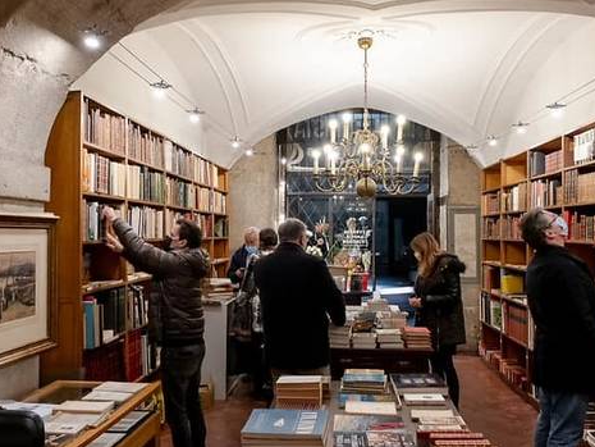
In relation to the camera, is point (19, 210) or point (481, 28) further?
point (481, 28)

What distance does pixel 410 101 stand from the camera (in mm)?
7717

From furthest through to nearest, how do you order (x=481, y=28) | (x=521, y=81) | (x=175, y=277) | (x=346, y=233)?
(x=346, y=233) > (x=521, y=81) > (x=481, y=28) > (x=175, y=277)

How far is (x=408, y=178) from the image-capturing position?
31.5ft

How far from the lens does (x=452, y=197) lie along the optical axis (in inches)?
357

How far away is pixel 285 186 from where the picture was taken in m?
9.86

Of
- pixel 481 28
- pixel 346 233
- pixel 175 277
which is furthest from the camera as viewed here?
pixel 346 233

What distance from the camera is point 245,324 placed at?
585cm

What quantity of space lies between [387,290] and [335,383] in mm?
6885

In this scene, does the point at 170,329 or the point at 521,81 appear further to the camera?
the point at 521,81

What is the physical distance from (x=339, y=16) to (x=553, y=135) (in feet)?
8.07

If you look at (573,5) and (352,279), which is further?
(352,279)

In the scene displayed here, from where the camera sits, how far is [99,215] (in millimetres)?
4326

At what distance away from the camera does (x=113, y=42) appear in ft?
10.3

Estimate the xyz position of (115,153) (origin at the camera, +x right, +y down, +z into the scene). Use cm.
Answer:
(-138, -54, 457)

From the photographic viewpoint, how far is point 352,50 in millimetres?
6230

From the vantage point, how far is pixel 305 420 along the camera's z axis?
7.02 feet

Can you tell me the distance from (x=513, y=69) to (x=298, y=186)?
14.3ft

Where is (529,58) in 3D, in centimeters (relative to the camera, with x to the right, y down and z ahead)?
(238, -170, 607)

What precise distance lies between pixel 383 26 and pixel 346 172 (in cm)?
173

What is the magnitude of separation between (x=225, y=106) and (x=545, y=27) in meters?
3.78

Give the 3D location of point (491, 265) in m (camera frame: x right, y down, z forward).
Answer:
(2.54, 0.55, 7.76)

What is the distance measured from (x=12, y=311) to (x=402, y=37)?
14.3 feet
